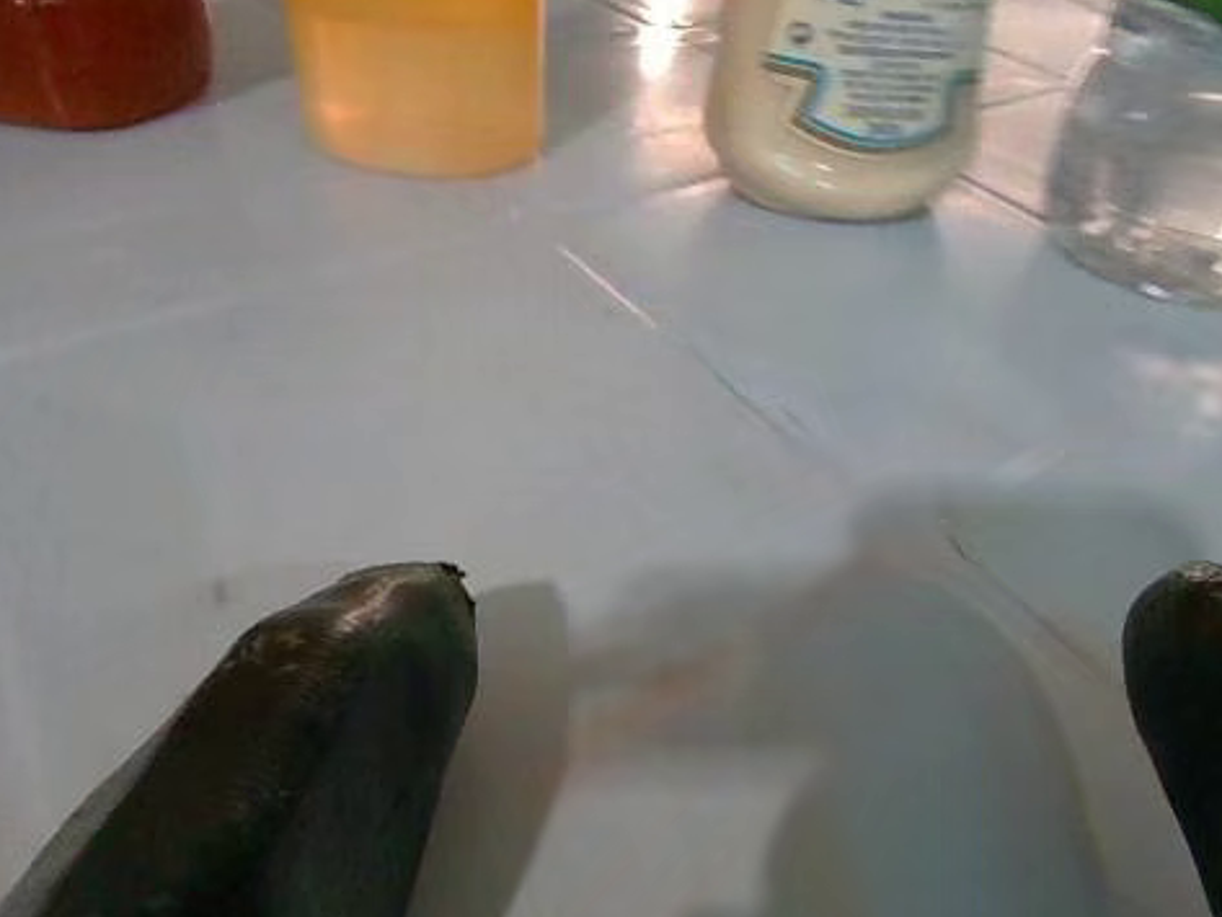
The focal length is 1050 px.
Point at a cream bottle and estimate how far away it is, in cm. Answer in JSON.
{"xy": [846, 83], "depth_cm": 20.6}
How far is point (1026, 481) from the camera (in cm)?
15.9
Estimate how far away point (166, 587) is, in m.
0.124
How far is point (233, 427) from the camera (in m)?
0.148
